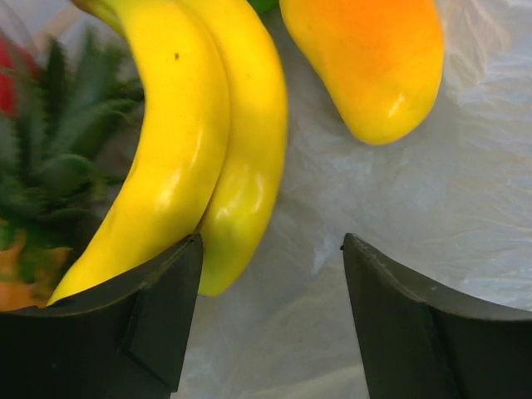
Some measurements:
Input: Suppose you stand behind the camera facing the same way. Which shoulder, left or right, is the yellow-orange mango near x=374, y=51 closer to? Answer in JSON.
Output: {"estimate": "right"}
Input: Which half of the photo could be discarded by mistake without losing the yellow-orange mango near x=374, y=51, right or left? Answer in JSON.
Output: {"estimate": "left"}
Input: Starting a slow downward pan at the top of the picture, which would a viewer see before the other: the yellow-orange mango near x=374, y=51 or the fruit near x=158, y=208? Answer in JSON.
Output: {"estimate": "the yellow-orange mango"}
